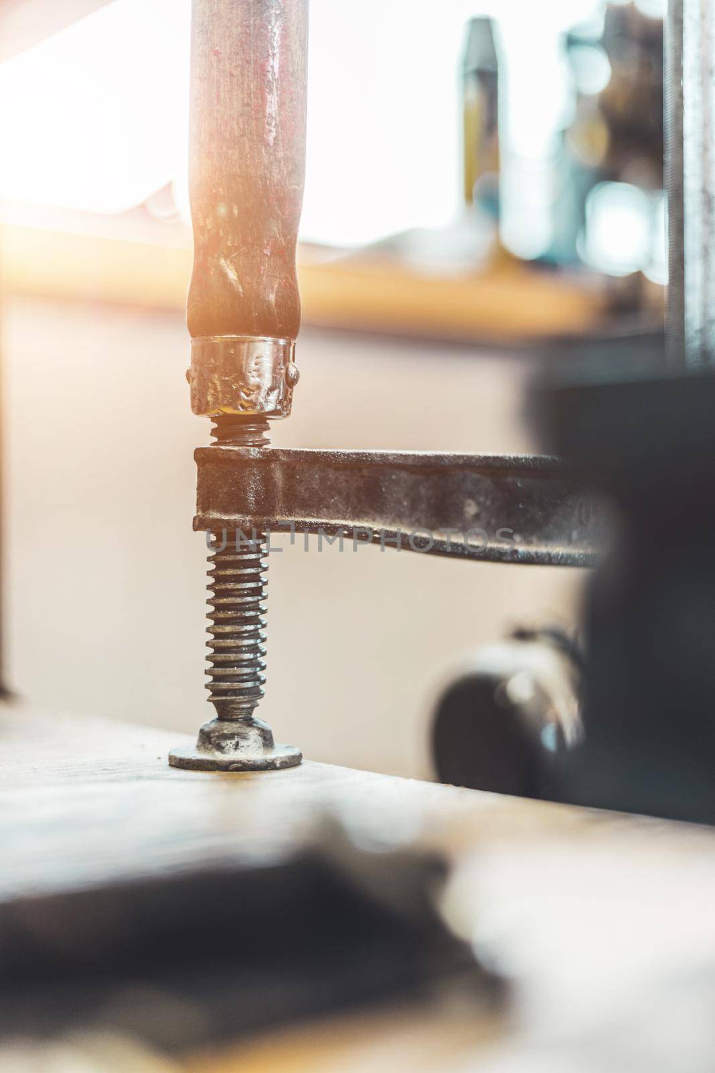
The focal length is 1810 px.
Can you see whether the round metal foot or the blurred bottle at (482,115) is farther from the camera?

blurred bottle

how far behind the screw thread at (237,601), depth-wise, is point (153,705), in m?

0.5

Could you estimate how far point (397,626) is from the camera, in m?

1.2

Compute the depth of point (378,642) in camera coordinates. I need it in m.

1.2

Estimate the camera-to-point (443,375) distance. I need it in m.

1.3

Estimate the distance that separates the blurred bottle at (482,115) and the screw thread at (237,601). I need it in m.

1.0

